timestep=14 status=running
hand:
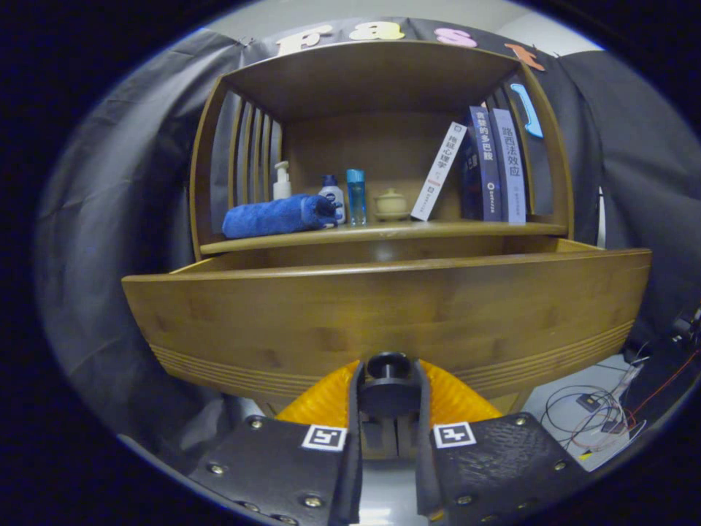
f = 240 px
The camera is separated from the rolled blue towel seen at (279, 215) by 13.1 in.
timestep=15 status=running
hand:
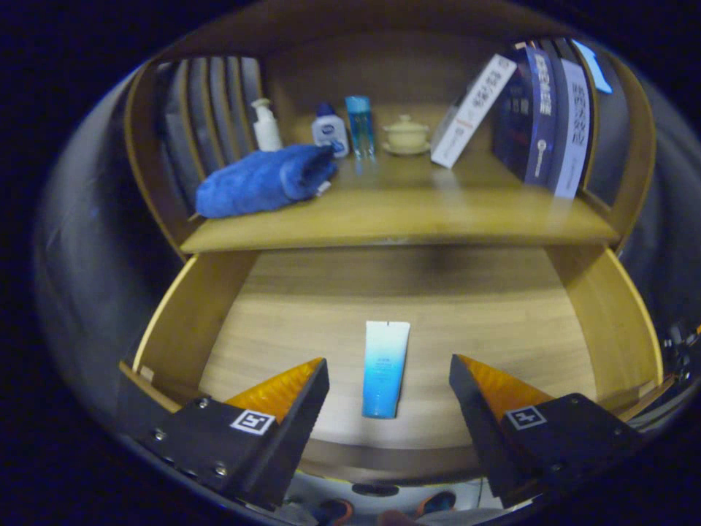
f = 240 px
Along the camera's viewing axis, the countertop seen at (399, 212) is 8.7 in out.
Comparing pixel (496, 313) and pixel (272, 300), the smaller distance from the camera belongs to pixel (496, 313).
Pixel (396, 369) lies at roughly 7.8 in from the camera.
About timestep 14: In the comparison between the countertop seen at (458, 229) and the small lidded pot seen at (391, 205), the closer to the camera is the countertop.
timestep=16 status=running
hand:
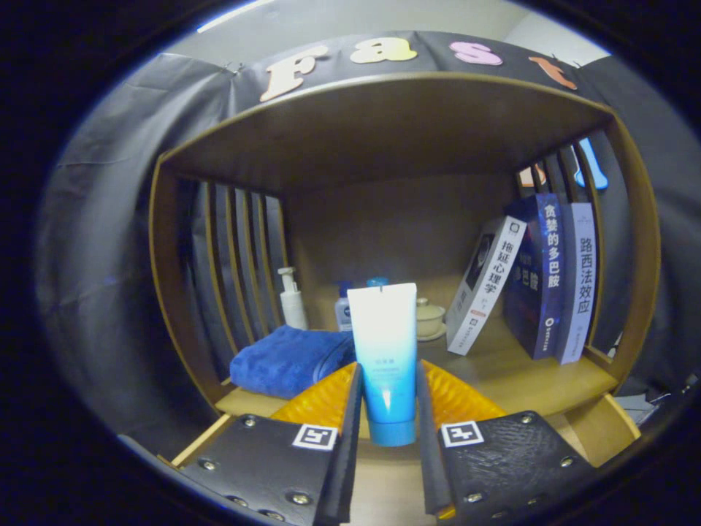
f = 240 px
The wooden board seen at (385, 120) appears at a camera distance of 8.9 in.
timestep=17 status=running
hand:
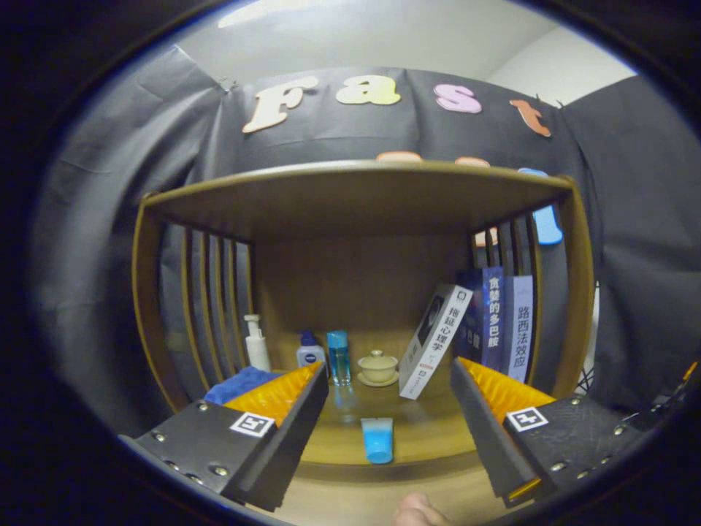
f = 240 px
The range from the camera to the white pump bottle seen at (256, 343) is 17.0 in.
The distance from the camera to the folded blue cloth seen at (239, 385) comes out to 12.8 in.
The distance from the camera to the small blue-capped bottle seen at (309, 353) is 17.9 in.
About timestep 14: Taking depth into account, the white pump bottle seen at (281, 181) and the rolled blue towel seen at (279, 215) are 9.0 in apart.
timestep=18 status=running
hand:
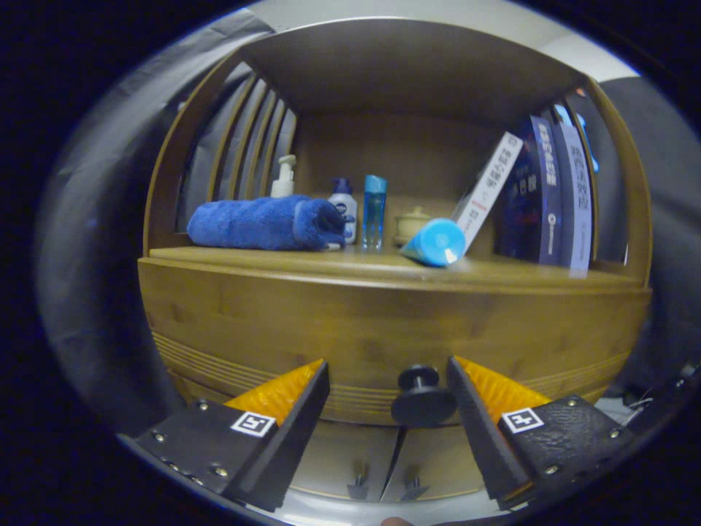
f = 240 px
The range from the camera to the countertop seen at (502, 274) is 5.5 in.
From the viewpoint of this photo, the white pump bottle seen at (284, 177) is 15.8 in away.
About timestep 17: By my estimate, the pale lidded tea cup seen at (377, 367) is 16.3 in from the camera.
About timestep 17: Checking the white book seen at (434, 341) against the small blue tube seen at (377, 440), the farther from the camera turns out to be the white book.
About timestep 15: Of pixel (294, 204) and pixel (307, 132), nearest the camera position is pixel (294, 204).
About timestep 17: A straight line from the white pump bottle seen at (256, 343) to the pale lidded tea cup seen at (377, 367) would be 9.7 in long.
